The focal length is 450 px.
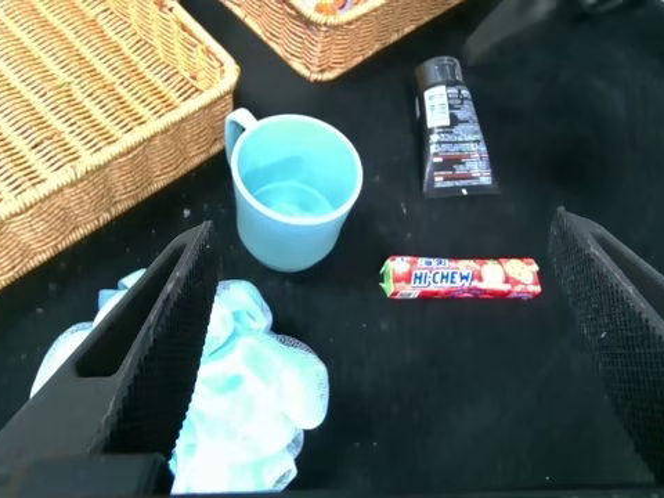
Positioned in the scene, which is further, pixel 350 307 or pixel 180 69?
pixel 180 69

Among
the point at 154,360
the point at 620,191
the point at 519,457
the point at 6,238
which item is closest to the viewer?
the point at 154,360

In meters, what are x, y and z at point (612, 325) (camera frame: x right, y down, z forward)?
(0.058, 0.016, 0.090)

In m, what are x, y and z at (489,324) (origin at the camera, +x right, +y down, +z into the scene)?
(0.124, 0.059, 0.346)

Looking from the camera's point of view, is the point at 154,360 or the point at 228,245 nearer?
the point at 154,360

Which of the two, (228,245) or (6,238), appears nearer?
(6,238)

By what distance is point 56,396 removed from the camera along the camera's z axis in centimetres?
7.1

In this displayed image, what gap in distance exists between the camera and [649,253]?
0.41m

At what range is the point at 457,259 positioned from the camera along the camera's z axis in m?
0.37

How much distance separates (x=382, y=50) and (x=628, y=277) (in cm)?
42.8

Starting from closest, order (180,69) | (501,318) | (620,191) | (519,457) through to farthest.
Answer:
(519,457) < (501,318) < (180,69) < (620,191)

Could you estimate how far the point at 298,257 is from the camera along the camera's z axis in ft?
1.01

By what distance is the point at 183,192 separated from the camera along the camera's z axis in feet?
1.16

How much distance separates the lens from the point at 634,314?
0.08 meters

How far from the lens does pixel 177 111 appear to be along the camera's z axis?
1.009 ft

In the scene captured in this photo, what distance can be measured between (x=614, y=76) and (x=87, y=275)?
0.58 meters

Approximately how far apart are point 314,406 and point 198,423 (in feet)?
0.18

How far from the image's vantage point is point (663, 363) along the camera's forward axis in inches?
2.98

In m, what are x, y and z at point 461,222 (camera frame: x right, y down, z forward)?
(0.113, -0.024, 0.386)

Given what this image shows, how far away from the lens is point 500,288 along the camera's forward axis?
1.133 feet

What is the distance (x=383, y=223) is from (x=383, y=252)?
0.03m

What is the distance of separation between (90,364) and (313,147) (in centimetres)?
24.2

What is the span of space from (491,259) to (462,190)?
0.07m
